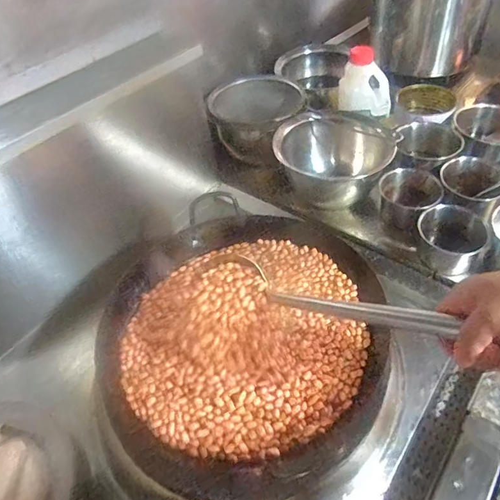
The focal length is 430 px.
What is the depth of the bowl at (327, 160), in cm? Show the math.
Opposite edges: (272, 147), (397, 147)
Physical size ≈ 29.7 cm
Size in pixels = 397 - 272 = 125 px
Distance = focal length · physical size / size in pixels = 430 · 29.7 / 125 = 102.2 cm
